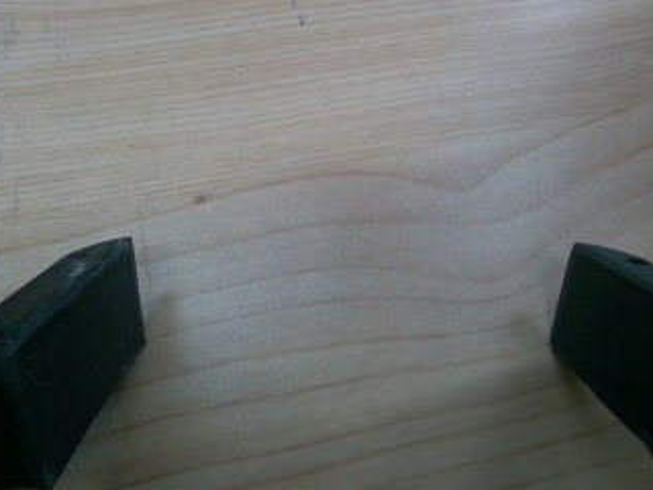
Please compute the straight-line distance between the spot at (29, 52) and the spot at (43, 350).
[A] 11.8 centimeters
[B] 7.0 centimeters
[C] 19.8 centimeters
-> [A] 11.8 centimeters
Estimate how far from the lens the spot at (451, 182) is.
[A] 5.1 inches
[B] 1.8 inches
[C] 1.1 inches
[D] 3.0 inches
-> [A] 5.1 inches
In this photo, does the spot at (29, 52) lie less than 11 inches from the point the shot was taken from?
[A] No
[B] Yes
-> [B] Yes
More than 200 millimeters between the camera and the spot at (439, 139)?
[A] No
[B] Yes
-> [A] No
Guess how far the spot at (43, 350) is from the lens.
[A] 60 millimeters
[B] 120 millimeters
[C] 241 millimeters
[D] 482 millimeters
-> [A] 60 millimeters
